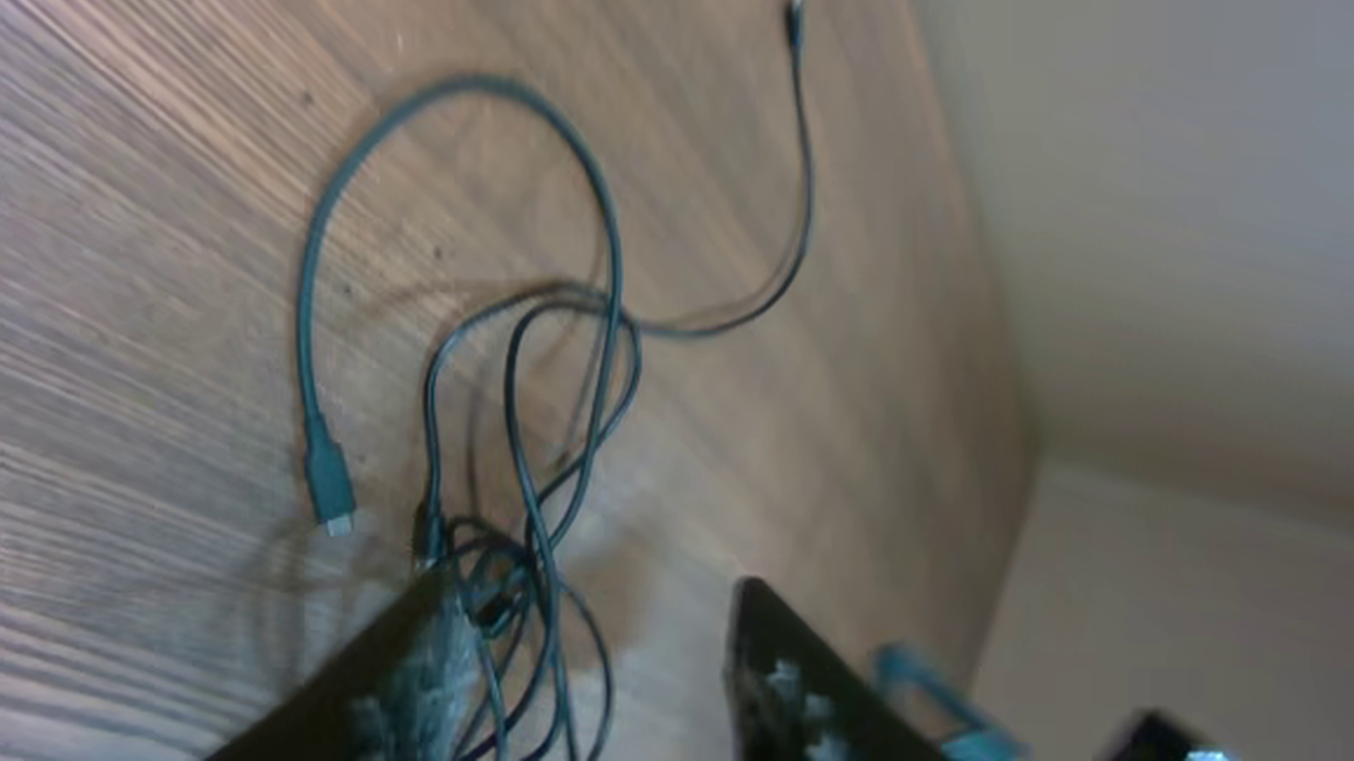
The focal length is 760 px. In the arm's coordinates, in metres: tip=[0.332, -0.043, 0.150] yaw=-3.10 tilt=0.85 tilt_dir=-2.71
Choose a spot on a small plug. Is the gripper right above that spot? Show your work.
Small plug: pixel (326, 469)
Going straight down, the gripper lands at: (165, 392)
Offset right in the picture ~ 0.045 m
Offset up in the picture ~ -0.033 m
Picture right, in the arm's axes = (cos(yaw), sin(yaw)) = (cos(-3.10), sin(-3.10)) = (-0.999, -0.042)
Picture up, in the arm's axes = (-sin(yaw), cos(yaw)) = (0.042, -0.999)
Move = offset right * picture right + offset up * picture up = 0.045 * (-0.999, -0.042) + (-0.033) * (0.042, -0.999) = (-0.046, 0.031) m
Target = tip + move = (0.332, -0.043) + (-0.046, 0.031) = (0.286, -0.012) m
Length of the move = sqrt((-0.046)**2 + 0.031**2) = 0.055 m
Lined up (within 0.02 m)? 0.055 >= 0.02, so no
